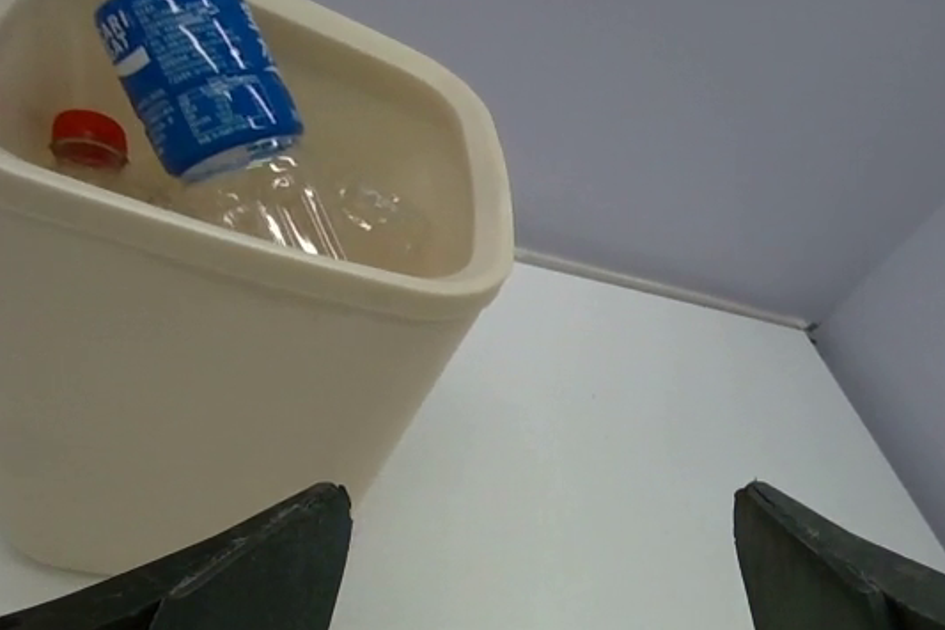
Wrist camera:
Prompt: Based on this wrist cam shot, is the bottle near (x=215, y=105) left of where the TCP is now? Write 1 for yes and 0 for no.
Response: 1

